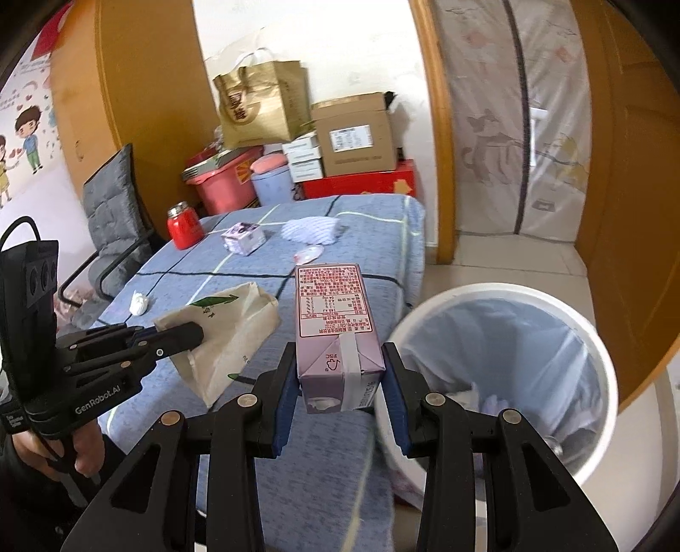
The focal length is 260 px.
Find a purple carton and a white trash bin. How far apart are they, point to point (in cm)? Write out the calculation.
Purple carton: at (341, 367), depth ~ 10.3 cm
White trash bin: at (530, 355), depth ~ 24.5 cm
Offset in the image plane ~ 23.7 cm
Depth offset = 24.5 - 10.3 = 14.2 cm
Total distance = sqrt(offset in the image plane**2 + depth offset**2) = sqrt(23.7**2 + 14.2**2) = 27.6 cm
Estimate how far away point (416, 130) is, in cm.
80.1
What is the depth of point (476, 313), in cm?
27.4
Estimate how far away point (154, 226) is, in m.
0.783
